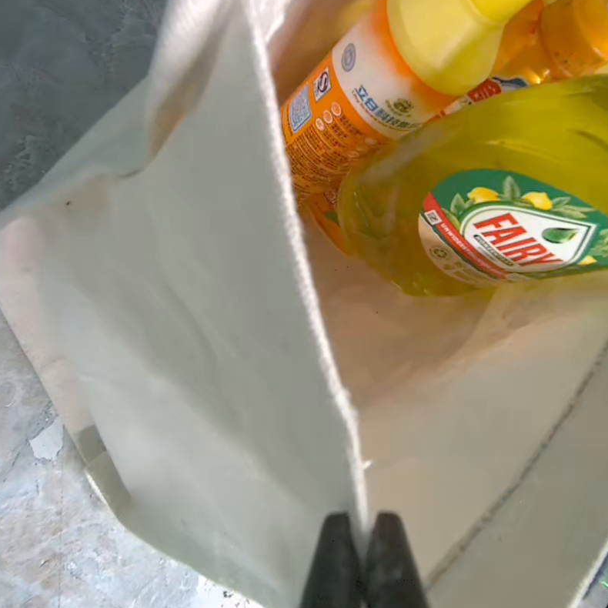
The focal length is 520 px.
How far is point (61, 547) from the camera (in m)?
0.262
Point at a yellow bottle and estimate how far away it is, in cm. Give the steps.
Pixel: (414, 57)
Edges: (377, 0), (451, 101)
Apparent span = sqrt((451 - 377)^2 + (101 - 0)^2) = 125 px
Actual span: about 5.1 cm
Depth = focal length * actual span / apparent span = 520 * 5.1 / 125 = 21.2 cm
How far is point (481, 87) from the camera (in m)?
0.240
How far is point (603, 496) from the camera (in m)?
0.137
